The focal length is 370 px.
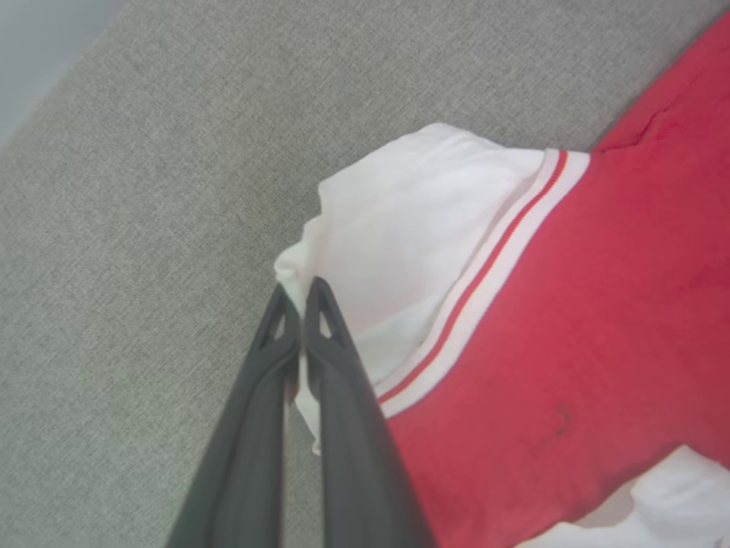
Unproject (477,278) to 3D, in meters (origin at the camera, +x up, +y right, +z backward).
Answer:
(-0.002, 0.050, -0.171)

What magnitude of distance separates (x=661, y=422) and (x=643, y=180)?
11.0 centimetres

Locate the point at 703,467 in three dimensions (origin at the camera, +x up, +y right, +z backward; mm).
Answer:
(-88, 153, -178)

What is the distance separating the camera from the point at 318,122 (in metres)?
0.172

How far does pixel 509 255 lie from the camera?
0.171 metres

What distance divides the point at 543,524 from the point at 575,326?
3.58 inches

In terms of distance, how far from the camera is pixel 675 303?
180mm

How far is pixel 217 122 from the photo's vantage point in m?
0.172

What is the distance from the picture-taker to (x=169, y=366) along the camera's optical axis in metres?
0.168

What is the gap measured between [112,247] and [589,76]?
241mm

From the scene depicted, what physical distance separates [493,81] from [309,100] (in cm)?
8.6

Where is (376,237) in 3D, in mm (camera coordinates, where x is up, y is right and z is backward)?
(16, 5, -165)

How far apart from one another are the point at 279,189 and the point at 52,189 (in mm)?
121

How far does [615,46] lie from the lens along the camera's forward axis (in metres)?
0.178

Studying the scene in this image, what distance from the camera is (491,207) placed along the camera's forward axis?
0.567 feet

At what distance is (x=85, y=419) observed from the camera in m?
0.167

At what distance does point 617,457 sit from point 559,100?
0.165 meters

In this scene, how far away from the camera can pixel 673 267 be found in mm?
180
